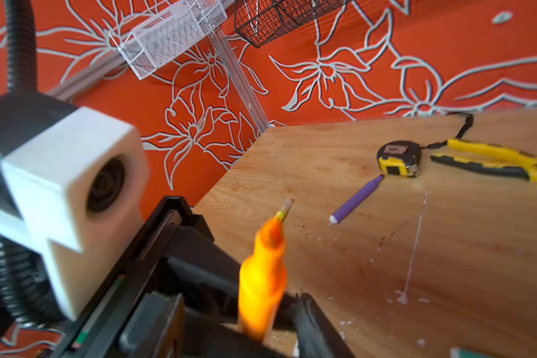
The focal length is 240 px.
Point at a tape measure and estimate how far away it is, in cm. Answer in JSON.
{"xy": [399, 157], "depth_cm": 40.8}
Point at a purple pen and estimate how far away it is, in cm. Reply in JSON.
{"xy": [358, 199], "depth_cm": 41.9}
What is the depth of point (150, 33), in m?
0.537
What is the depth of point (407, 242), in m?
0.332
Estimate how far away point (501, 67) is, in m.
0.403
